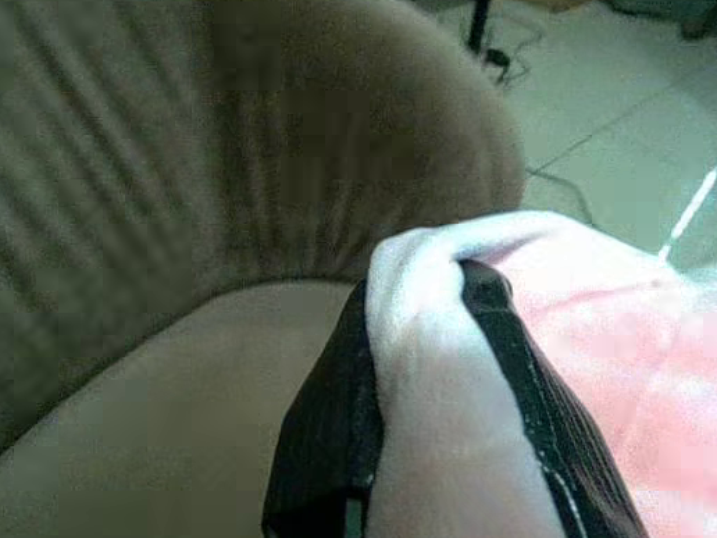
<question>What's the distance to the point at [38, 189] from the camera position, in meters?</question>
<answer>About 0.439 m from the camera.</answer>
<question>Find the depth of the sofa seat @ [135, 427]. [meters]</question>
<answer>It's roughly 0.497 m from the lens.</answer>
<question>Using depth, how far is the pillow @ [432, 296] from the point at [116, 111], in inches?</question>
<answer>Straight line: 18.5 in.</answer>
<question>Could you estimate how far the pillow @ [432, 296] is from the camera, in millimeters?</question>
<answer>Its depth is about 71 mm.</answer>
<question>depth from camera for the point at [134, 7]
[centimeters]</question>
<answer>Looks like 46.2 cm.</answer>
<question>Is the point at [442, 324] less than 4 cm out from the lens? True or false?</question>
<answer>false</answer>
